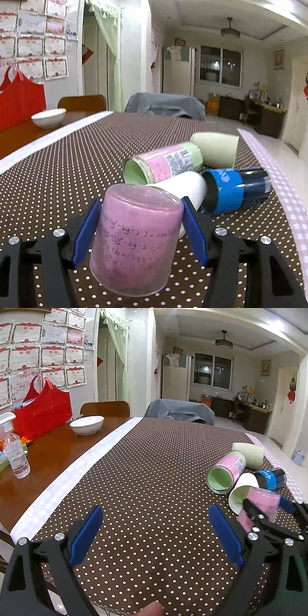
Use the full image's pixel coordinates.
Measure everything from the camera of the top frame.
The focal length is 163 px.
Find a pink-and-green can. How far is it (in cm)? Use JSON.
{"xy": [163, 165], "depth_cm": 23.6}
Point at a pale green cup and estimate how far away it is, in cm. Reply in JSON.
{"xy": [216, 149], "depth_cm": 30.3}
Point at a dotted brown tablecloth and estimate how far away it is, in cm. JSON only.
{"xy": [47, 186], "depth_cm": 27.1}
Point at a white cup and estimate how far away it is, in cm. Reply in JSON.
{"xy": [186, 186], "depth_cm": 18.6}
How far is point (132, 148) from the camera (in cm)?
42.2
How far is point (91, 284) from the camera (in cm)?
12.7
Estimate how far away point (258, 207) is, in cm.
22.2
